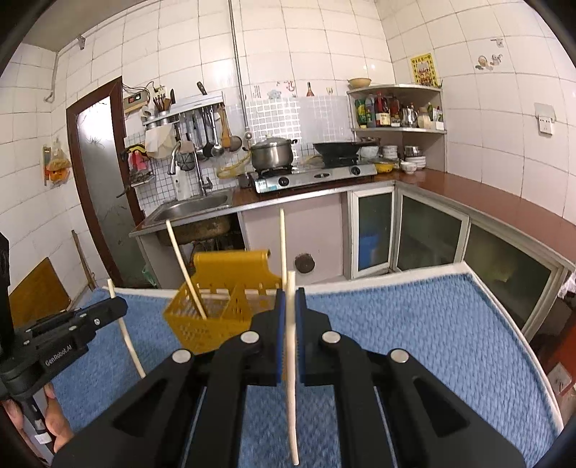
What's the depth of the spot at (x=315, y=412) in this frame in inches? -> 8.5 inches
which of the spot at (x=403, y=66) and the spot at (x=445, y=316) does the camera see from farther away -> The spot at (x=403, y=66)
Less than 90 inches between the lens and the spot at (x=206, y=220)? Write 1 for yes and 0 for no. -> 1
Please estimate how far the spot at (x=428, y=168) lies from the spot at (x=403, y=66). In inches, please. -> 36.9 inches
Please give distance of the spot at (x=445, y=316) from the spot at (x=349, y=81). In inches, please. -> 69.0 inches
